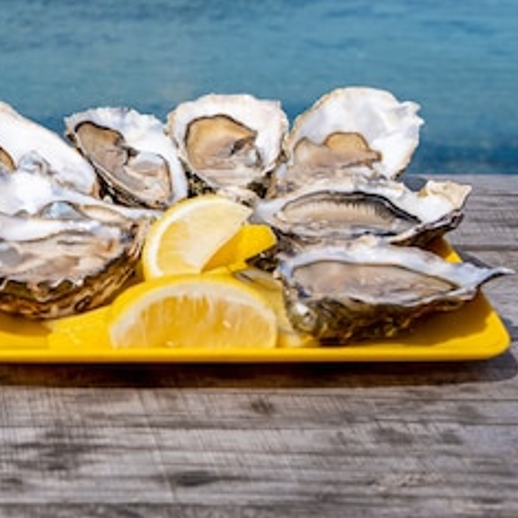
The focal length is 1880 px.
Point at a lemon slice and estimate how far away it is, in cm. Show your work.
Pixel: (195, 314)
Edge pixels: (113, 316), (278, 314)
Span in the image = √((278 - 113)² + (316 - 314)²) = 165 px
True span ≈ 5.9 cm
Depth = focal length · true span / span in the image = 1880 · 5.9 / 165 = 67.2 cm
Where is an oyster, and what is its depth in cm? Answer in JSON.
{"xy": [23, 250], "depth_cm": 73.5}
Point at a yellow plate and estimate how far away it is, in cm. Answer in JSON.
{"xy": [93, 344], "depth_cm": 67.7}
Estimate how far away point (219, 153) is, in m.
0.87
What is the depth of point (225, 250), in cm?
72.1
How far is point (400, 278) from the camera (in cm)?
70.1
